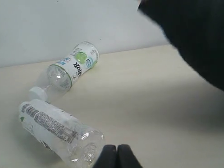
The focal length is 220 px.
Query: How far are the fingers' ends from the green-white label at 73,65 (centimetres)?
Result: around 43.0 cm
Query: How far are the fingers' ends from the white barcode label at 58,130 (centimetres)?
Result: around 21.2 cm
